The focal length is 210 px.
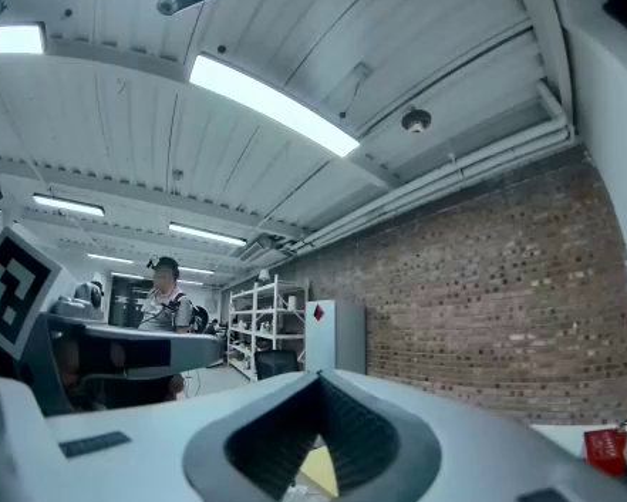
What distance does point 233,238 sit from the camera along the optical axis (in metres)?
3.039

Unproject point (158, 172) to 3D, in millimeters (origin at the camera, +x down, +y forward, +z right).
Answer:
(-921, 2123, -1790)

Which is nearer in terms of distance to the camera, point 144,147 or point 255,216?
point 144,147

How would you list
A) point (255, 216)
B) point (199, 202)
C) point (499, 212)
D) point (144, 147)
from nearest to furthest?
point (499, 212) → point (144, 147) → point (199, 202) → point (255, 216)

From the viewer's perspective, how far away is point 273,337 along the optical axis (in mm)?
2882

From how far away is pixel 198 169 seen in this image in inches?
84.73

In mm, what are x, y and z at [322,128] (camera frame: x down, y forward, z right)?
(-804, 1308, 52)

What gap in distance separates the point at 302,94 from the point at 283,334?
307.8 centimetres

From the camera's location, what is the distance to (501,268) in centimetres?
140.9

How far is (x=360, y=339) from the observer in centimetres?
231.2

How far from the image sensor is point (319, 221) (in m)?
3.327

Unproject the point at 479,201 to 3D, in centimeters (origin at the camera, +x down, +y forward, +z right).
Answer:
(-47.7, 164.5, 151.9)

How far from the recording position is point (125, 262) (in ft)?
14.334

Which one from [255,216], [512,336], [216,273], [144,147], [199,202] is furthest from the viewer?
[216,273]

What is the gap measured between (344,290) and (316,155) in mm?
1758

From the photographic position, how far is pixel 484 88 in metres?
1.113

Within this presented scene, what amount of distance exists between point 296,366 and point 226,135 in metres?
2.283

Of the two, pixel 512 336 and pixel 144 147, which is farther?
pixel 144 147

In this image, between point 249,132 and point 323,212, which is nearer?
point 249,132

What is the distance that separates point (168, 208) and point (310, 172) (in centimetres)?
188.3

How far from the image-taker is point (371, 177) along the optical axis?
2.006m

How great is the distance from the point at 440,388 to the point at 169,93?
10.984 feet

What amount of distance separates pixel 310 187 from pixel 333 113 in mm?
1057
